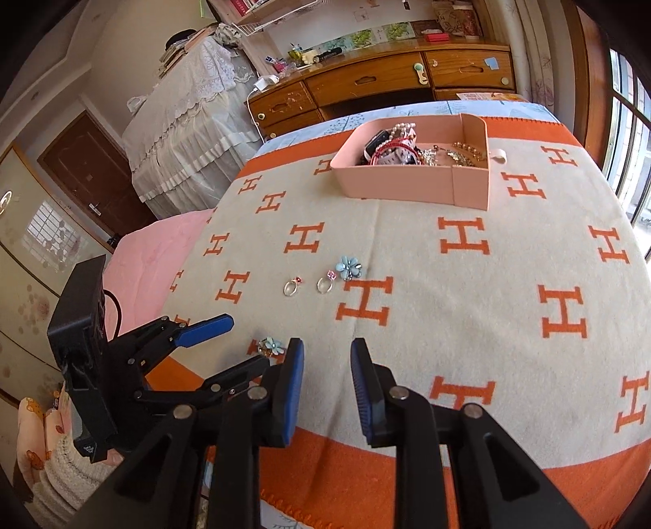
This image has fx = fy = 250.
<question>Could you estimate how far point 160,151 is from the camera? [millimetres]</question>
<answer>1261 millimetres</answer>
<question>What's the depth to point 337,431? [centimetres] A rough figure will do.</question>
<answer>16 centimetres</answer>
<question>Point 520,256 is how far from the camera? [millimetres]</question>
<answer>164 millimetres</answer>
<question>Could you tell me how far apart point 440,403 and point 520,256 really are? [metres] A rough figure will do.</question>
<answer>0.14 metres</answer>
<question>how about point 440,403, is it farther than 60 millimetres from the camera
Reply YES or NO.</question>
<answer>YES</answer>
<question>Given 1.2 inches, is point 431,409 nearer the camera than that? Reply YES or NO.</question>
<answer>NO</answer>
